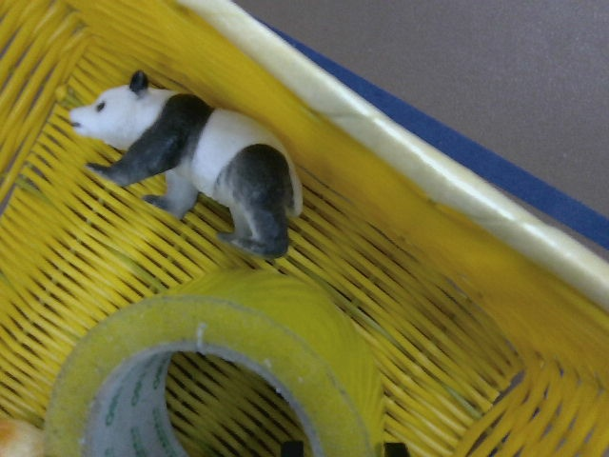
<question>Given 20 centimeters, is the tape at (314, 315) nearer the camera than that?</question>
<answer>yep</answer>
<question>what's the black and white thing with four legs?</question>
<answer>it's a small toy panda.</answer>
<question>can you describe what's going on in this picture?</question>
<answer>a yellow woven basket with a pale rim fills most of the view. inside it are a toy panda and a roll of tape, with a bit of something orange-brown peeking in at the bottom left corner. outside the basket there's a grey surface and a strip of blue.</answer>
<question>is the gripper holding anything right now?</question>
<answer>no, nothing</answer>
